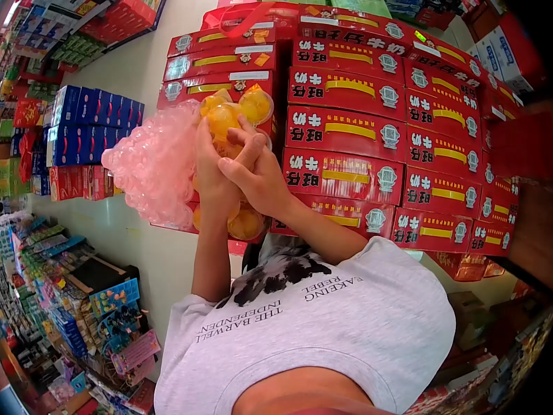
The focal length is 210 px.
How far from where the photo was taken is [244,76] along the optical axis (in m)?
0.364

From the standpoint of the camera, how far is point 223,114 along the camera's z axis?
0.310m

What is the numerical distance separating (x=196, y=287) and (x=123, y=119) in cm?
168.1

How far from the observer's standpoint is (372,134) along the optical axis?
15.80 inches

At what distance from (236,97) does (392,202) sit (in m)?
0.391

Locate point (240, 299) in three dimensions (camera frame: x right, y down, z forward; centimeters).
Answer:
(-5.6, 15.1, 32.4)

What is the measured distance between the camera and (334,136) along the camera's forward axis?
0.410 metres

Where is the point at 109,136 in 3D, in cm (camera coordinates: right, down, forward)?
(-125.8, -55.1, 118.9)

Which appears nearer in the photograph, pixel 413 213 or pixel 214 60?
pixel 214 60

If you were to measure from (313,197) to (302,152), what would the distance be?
0.312 ft

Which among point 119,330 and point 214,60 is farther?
point 119,330

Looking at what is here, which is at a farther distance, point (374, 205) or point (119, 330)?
point (119, 330)

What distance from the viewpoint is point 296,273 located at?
0.343 m

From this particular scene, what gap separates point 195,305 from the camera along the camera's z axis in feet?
1.080

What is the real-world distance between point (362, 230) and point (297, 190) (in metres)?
0.169

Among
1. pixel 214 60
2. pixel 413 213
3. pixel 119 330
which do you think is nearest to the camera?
pixel 214 60

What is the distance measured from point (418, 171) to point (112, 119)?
6.092 ft

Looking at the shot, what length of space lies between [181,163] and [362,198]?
37.0cm

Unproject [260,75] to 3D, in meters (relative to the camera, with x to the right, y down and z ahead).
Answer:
(-0.024, -0.257, 0.359)

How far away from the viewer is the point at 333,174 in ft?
1.391

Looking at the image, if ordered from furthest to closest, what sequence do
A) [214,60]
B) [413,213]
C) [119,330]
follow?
[119,330] > [413,213] > [214,60]

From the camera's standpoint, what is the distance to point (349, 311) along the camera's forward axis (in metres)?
0.207

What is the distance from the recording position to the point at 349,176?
422mm
